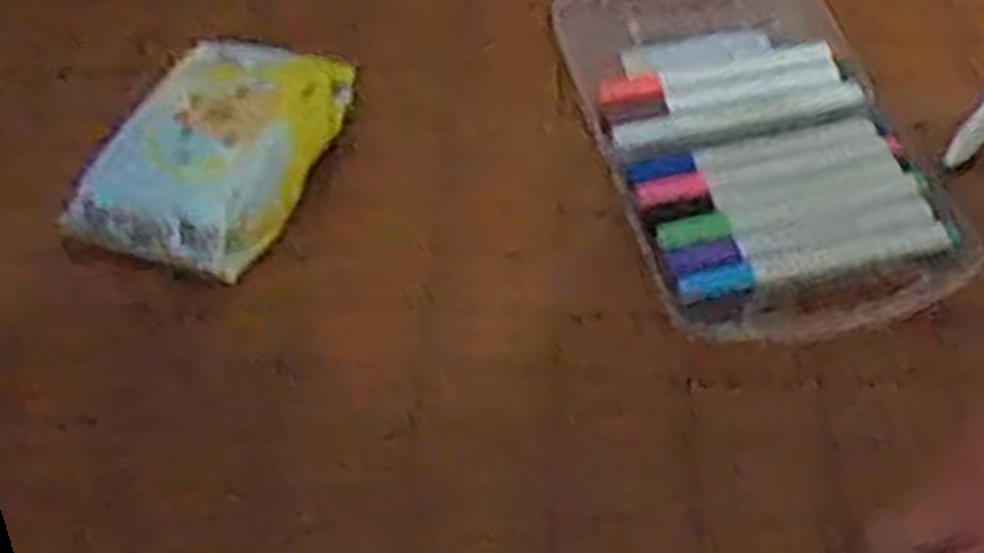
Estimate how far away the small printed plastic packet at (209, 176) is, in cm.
56.1
